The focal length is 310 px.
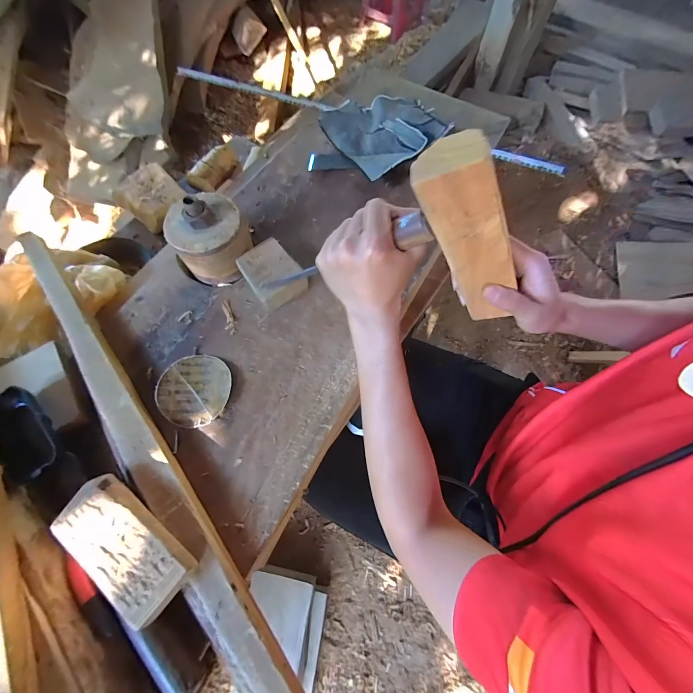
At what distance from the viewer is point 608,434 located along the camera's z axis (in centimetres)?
27.9

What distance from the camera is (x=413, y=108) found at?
59.9 centimetres

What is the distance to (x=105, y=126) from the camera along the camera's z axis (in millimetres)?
1294

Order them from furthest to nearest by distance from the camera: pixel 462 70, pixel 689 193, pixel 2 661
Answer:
1. pixel 462 70
2. pixel 689 193
3. pixel 2 661

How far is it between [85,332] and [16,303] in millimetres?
222

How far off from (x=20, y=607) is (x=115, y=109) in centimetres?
168.4

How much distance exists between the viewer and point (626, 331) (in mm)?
368

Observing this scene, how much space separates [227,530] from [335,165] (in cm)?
57.0

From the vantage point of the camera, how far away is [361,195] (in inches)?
20.74

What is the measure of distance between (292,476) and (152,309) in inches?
12.15

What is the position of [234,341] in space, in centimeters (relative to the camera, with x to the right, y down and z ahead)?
(-15.5, -0.7, 43.0)

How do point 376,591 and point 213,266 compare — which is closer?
point 213,266

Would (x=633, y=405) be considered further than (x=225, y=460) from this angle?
No

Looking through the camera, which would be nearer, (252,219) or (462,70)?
(252,219)

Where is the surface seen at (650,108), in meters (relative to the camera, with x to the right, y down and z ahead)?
(1.433, -1.121, 1.469)

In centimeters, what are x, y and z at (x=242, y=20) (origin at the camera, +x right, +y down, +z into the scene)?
(-58.1, -181.4, 173.3)

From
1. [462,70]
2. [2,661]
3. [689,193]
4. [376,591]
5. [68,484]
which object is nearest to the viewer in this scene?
[2,661]

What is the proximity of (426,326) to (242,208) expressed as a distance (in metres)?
0.936

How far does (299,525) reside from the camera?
101.5 cm

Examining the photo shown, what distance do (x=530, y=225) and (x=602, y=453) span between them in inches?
65.65

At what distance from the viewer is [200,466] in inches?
14.45

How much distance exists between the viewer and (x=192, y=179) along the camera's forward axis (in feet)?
2.083

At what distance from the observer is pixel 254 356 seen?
0.421 metres
